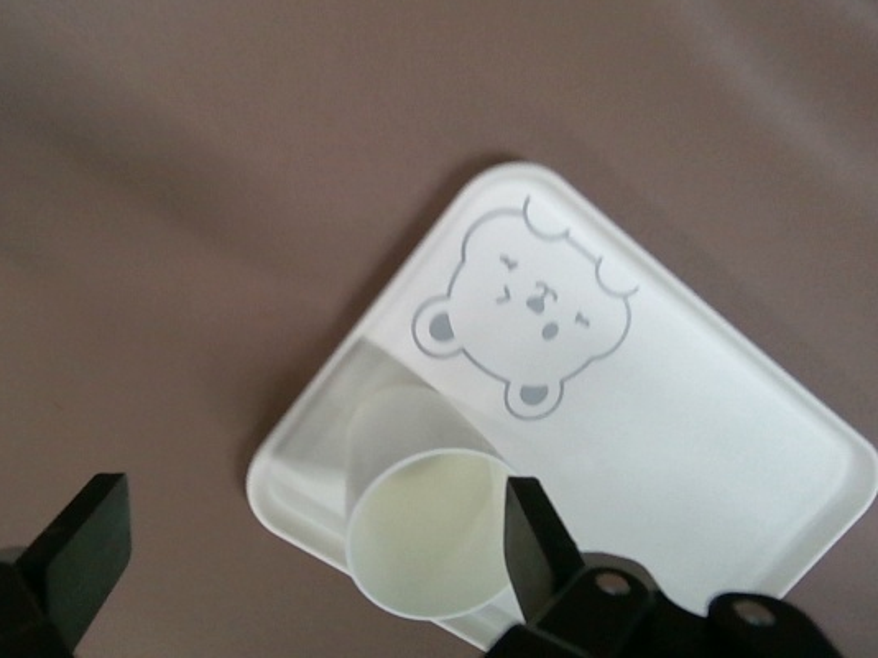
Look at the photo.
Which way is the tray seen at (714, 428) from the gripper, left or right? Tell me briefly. Right, as far as I can tell.
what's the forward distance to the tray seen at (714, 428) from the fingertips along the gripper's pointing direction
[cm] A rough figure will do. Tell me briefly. 18 cm forward.
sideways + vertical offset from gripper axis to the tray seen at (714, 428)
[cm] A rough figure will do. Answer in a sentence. Go 20 cm right and 4 cm down.
